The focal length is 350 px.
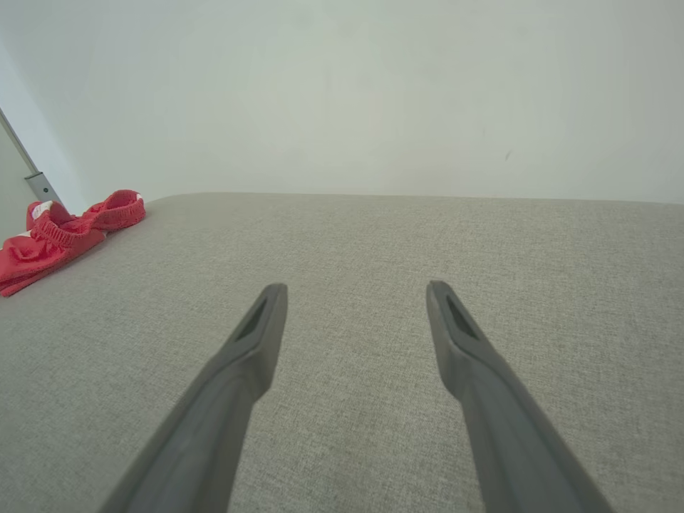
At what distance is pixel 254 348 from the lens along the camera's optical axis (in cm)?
8.4

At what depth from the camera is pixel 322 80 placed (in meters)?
0.570

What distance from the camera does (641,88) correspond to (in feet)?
1.278

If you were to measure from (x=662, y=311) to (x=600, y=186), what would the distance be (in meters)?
0.346

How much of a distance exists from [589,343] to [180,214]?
501 millimetres

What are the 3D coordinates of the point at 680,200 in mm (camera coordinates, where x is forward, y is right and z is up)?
(414, 440, 75)

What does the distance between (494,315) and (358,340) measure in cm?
8.6

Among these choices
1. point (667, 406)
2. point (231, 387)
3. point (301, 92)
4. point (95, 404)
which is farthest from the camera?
point (301, 92)

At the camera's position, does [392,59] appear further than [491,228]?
Yes

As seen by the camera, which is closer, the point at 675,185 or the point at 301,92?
the point at 675,185

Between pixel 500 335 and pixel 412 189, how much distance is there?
423mm

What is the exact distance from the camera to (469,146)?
20.16 inches

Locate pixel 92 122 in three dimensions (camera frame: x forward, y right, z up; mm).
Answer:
(875, -586, 314)

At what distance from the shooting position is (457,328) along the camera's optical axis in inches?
3.41

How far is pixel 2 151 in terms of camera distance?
2.985 ft

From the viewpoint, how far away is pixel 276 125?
649 mm

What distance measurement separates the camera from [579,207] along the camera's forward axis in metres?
0.320

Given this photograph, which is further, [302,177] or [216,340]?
[302,177]

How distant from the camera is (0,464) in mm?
201

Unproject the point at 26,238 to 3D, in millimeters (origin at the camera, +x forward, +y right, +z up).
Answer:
(432, -374, 21)

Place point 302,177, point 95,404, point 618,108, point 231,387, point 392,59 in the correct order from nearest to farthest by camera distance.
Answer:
point 231,387 → point 95,404 → point 618,108 → point 392,59 → point 302,177

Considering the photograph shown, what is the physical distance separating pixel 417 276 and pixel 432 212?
127 millimetres

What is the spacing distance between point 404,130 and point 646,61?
306 mm
